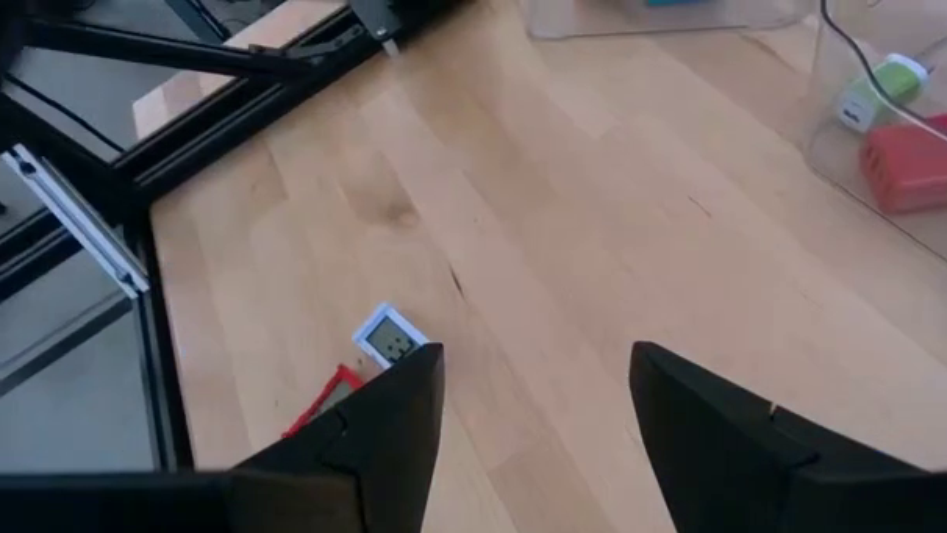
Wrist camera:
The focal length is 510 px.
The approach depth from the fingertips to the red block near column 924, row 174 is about 184 millimeters.
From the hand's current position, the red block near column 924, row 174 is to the right.
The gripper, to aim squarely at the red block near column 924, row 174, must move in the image up.
